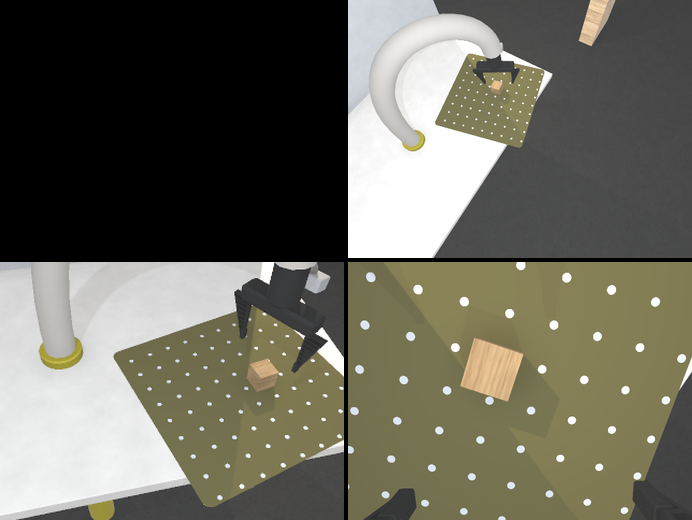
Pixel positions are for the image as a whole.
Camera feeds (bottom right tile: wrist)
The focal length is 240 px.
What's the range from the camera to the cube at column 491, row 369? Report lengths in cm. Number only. 19.5
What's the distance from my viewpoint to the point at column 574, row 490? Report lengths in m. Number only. 0.263
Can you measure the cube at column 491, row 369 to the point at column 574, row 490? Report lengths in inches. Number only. 6.6
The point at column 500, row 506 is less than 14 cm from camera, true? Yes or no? no
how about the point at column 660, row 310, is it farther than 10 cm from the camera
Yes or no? yes
